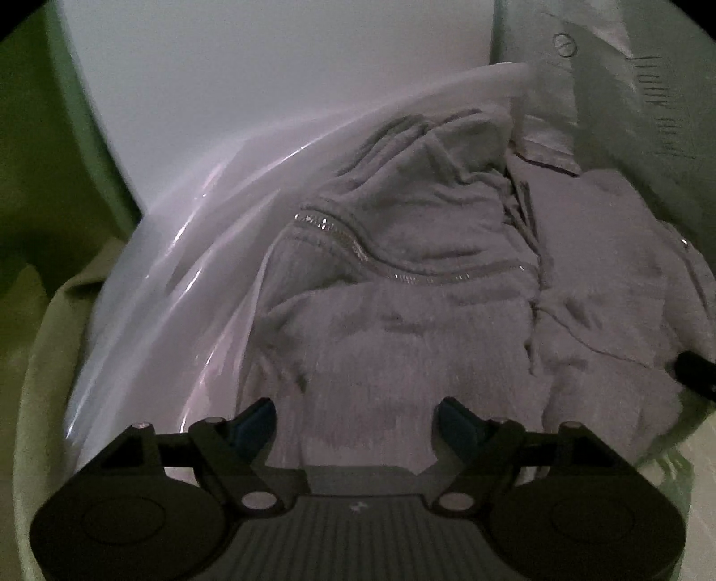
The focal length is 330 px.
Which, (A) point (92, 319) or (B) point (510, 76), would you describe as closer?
(A) point (92, 319)

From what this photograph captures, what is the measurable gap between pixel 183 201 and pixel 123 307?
2.66 inches

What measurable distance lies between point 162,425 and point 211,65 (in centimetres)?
20.0

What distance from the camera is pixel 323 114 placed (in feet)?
0.63

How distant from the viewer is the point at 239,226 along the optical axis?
17.4 centimetres

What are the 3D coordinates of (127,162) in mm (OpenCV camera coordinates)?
(-121, -81, 132)

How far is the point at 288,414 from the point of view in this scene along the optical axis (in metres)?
0.15

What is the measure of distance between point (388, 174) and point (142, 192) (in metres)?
0.15

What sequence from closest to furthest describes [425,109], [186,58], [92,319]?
[186,58]
[92,319]
[425,109]

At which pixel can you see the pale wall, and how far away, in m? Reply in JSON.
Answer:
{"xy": [269, 67], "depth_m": 0.149}

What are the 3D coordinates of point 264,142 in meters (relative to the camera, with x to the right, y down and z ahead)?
(-0.056, -0.105, 0.178)

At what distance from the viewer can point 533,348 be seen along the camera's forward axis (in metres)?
0.18

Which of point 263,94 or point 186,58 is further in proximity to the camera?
point 263,94

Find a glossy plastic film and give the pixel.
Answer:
(170,286)

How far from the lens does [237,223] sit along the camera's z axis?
175 millimetres

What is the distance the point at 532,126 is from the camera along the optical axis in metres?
0.26

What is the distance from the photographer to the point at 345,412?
0.15 meters

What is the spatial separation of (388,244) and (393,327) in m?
0.06

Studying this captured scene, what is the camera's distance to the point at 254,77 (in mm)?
148

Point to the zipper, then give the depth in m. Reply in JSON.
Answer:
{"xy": [403, 275], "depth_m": 0.205}
